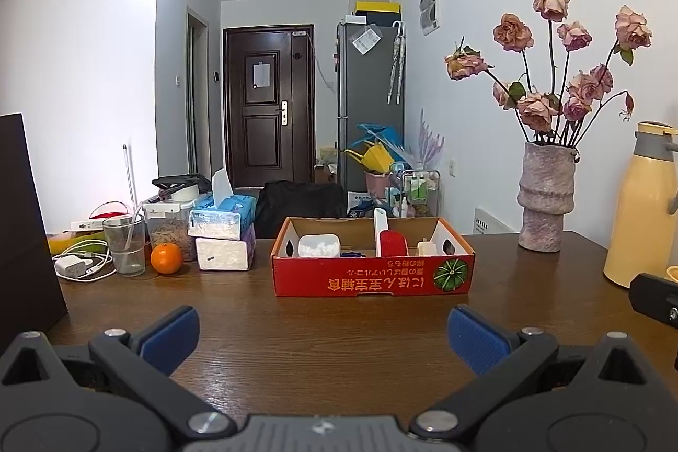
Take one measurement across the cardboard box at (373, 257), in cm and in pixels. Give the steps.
Actual size ≈ 32.4 cm
Opposite edges: (271, 257), (474, 257)
Apparent size = 474 − 271 = 203 px
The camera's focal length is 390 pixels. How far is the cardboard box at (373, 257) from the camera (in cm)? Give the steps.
Distance from the camera = focal length × actual size ÷ apparent size = 390 × 32.4 ÷ 203 = 62.2 cm
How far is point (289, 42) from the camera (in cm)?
464.9
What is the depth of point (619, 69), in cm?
74.4
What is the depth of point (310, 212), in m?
2.020
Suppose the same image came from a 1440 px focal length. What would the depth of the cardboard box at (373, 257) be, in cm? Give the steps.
Distance from the camera = focal length × actual size ÷ apparent size = 1440 × 32.4 ÷ 203 = 229.8 cm
